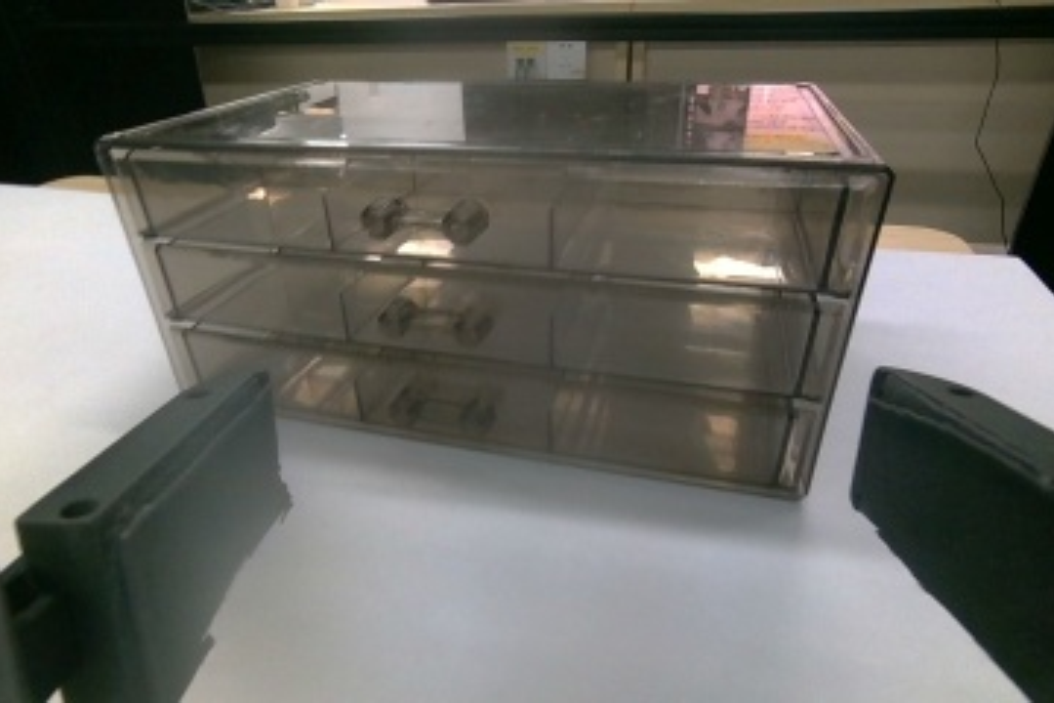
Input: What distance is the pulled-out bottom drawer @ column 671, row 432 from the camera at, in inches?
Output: Estimated at 7.8 in.
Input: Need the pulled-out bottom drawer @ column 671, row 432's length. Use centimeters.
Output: Roughly 22.0 cm.
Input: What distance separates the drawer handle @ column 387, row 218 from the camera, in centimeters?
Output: The depth is 18.2 cm.
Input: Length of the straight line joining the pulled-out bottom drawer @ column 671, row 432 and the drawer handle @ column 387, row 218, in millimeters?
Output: Straight line: 107 mm.
